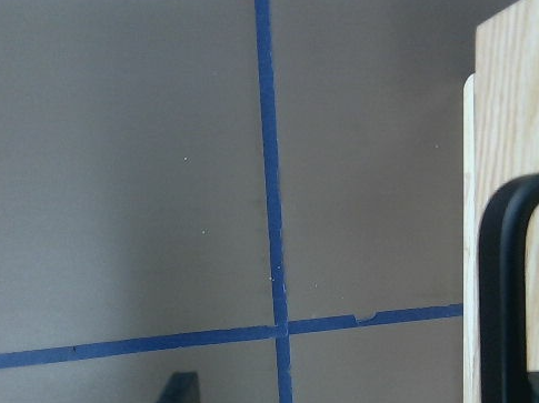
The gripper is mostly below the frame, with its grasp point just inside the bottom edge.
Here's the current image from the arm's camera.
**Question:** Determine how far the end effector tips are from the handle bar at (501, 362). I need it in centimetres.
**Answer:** 4.5

